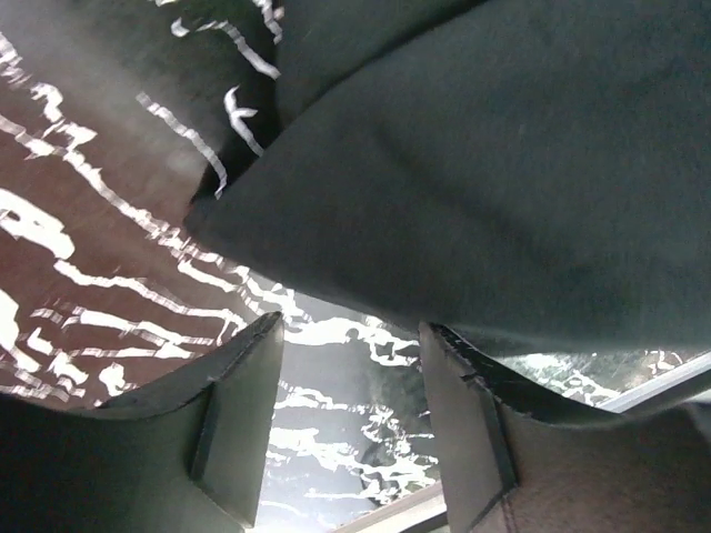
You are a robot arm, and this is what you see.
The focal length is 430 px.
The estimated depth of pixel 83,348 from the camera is 188 mm.
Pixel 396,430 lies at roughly 261 mm from the camera.
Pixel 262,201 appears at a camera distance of 129 mm.
